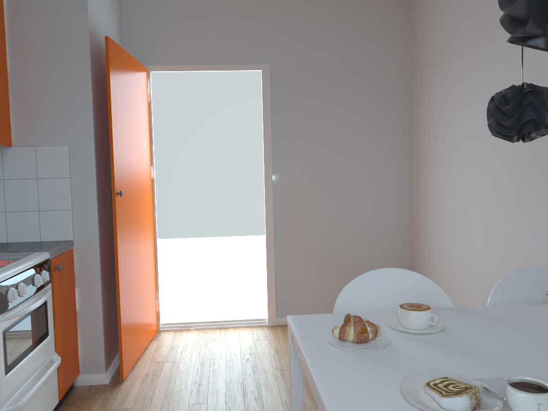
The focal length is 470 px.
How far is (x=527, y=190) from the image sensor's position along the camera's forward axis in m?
2.34

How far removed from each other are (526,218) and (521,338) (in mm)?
1277

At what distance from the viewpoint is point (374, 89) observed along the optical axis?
376 cm

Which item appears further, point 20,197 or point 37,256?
point 20,197

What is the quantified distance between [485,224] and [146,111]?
7.92 ft

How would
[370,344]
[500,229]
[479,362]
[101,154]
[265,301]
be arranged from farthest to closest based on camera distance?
[265,301], [101,154], [500,229], [370,344], [479,362]

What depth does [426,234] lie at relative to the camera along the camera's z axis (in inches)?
139

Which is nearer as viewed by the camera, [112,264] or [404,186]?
[112,264]

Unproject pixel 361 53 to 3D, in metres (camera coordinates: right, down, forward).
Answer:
(0.80, -1.16, 3.74)

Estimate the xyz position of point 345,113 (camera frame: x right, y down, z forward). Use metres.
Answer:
(0.68, -0.69, 3.76)

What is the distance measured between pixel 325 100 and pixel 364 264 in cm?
135

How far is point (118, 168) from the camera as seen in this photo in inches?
111

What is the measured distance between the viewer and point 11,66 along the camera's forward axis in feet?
8.80

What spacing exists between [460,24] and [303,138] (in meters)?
1.35

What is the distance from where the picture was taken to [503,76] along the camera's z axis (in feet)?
8.23

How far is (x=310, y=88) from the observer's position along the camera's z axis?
3.72 m

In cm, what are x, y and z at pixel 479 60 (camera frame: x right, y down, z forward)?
(127, -81, 274)

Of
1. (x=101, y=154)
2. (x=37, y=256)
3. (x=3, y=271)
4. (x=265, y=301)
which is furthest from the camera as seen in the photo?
(x=265, y=301)

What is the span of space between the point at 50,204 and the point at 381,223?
2.45 meters

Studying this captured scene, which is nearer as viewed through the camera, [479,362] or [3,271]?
[479,362]

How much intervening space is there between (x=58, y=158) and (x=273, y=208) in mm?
1644

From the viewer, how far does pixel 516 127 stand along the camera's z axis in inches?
49.1

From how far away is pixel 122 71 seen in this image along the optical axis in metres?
2.95
